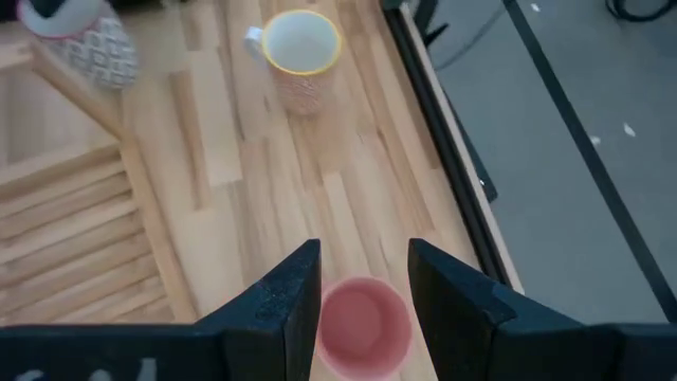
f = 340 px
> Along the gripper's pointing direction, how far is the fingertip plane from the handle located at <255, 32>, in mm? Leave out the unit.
327
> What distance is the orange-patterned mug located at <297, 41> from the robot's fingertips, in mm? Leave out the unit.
376
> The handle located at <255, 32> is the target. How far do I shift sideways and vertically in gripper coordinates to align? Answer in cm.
left by 10.3, up by 8.9
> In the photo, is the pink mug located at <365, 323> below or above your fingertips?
below
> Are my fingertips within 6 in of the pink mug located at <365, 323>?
no
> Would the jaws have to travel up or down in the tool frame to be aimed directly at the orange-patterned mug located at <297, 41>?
up
